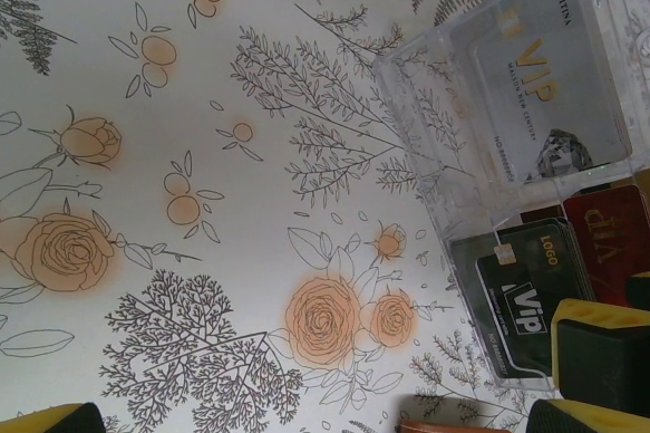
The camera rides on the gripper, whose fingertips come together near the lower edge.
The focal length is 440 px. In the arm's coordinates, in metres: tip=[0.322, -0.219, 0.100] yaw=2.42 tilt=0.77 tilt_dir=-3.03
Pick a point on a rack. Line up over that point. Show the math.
Rack: pixel (425, 117)
Spot straight below the gripper: (191, 372)
Error right in the picture ≈ 0.127 m
Error up in the picture ≈ 0.127 m
Picture right, in the arm's axes = (cos(yaw), sin(yaw)) = (cos(2.42), sin(2.42)) = (-0.751, 0.661)
Picture up, in the arm's axes = (-sin(yaw), cos(yaw)) = (-0.661, -0.751)
Move = error right · picture right + error up · picture up = 0.127 · (-0.751, 0.661) + 0.127 · (-0.661, -0.751) = (-0.179, -0.011) m
Target = tip + move = (0.322, -0.219) + (-0.179, -0.011) = (0.143, -0.230) m
Length of the move = √((-0.179)² + (-0.011)²) = 0.179 m
Already lined up (within 0.02 m)? 0.179 ≥ 0.02, so no
